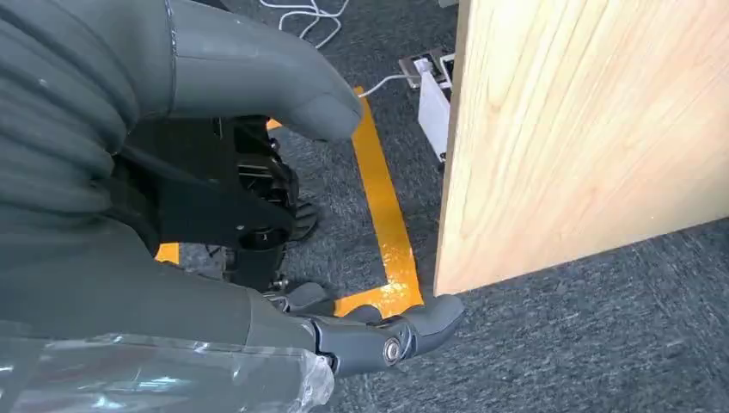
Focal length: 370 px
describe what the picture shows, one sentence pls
A grey robot hand is seen from above next to a light wood panel, with orange tape and white cables on a dark carpet.
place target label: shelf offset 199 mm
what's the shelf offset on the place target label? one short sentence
The shelf offset is 199 mm.
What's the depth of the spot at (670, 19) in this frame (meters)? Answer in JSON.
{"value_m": 0.246}
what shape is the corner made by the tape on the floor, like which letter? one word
L
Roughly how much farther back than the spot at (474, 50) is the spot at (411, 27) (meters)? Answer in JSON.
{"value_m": 0.874}
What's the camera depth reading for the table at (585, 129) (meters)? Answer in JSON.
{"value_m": 0.333}
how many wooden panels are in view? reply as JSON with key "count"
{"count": 1}
